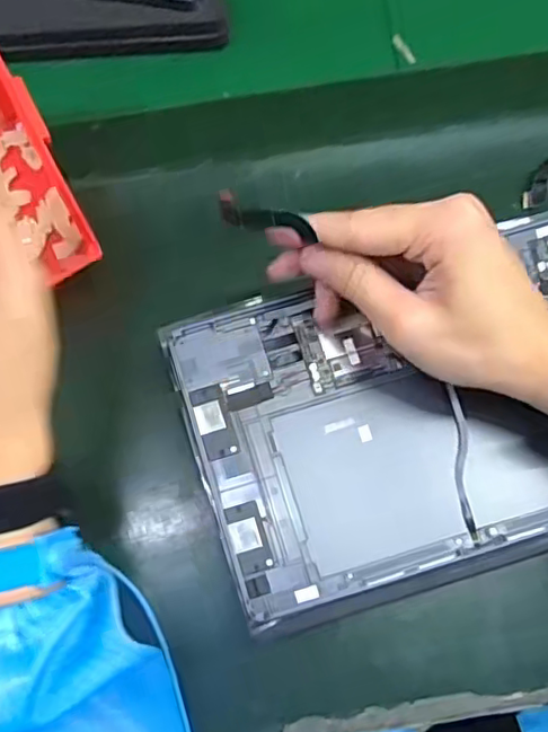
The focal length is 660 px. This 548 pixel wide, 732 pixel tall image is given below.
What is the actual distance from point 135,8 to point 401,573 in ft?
1.28

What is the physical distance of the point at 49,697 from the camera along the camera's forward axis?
0.26 m

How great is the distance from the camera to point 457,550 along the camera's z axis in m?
0.34

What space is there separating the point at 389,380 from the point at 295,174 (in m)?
0.15

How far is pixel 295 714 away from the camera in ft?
1.10

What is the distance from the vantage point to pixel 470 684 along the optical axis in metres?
0.34

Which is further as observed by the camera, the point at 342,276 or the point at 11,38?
the point at 11,38

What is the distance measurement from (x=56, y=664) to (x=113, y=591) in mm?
53

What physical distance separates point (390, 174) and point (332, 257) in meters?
0.14

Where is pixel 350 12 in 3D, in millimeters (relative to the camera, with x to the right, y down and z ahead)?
(51, -235, 485)

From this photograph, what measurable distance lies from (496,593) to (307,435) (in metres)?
0.14

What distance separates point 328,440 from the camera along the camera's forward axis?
36.3 centimetres

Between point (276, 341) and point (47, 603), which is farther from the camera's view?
point (276, 341)

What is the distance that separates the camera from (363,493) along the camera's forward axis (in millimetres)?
356

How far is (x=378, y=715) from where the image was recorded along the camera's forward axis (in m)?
0.34

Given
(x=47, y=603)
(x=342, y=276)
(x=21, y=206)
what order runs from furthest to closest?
1. (x=21, y=206)
2. (x=342, y=276)
3. (x=47, y=603)

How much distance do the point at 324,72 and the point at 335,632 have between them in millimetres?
364

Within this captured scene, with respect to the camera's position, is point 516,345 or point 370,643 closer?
point 516,345

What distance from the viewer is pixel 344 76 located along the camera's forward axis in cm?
47.1

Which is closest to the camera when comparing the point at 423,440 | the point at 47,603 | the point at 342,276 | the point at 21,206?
the point at 47,603

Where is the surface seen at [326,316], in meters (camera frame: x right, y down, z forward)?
(0.028, -0.025, 0.362)

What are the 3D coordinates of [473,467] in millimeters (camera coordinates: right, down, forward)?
(109, 56, 357)

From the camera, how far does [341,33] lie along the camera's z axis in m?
0.48
